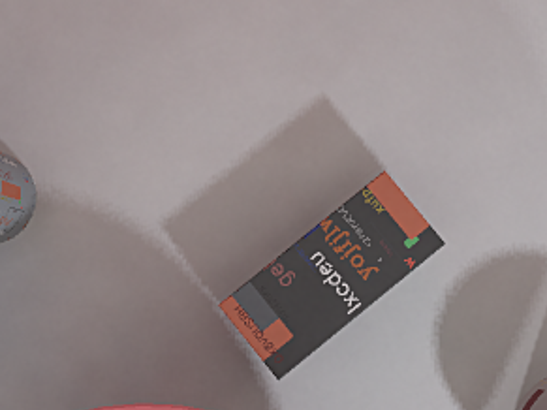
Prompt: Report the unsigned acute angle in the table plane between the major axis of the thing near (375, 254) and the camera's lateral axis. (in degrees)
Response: Roughly 39°

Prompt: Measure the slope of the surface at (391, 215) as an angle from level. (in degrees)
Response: Roughly 0°

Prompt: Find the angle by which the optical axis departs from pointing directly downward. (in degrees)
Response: Roughly 8°

